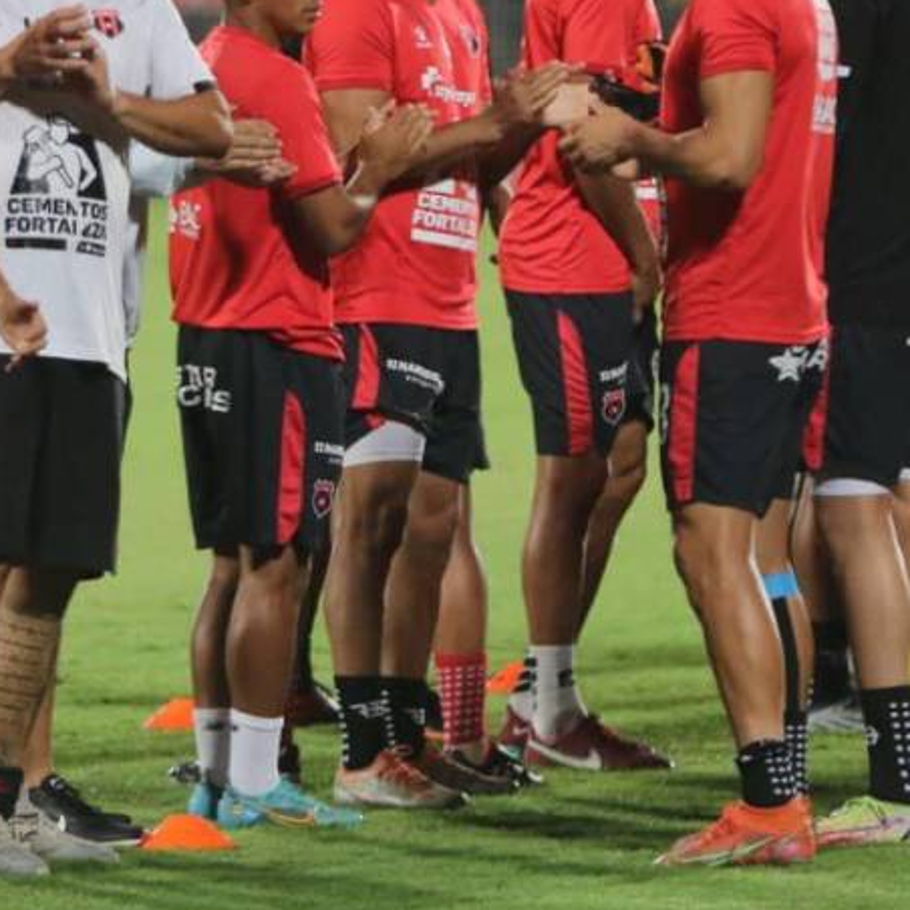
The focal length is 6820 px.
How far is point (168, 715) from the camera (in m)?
17.531
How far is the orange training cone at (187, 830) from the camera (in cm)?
1443.0
